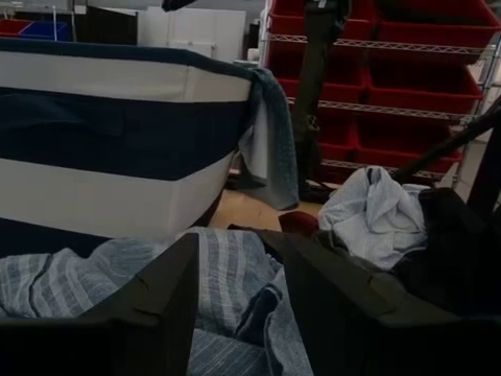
To bring the jaws onto the striped fabric at column 93, row 130 vertically in the wrist view, the gripper should travel 0.9 cm up.
In the left-right direction, the cloth at column 370, row 215 is displaced from the claw by 21.8 cm right.
Compared with the fingertips, the striped fabric at column 93, row 130 sits off to the side by 10.7 cm left.
Measured along the approach axis, the fingertips are short of the striped fabric at column 93, row 130 by 17.5 cm.
